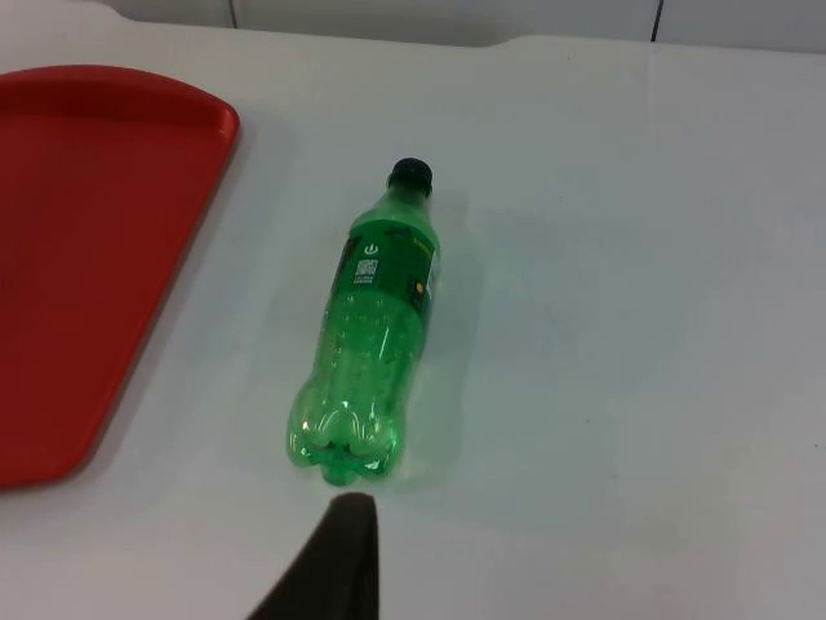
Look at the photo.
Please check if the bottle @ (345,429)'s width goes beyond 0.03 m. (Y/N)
Y
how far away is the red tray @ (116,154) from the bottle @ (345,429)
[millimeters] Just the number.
353
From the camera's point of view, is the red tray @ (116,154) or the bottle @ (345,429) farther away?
red tray
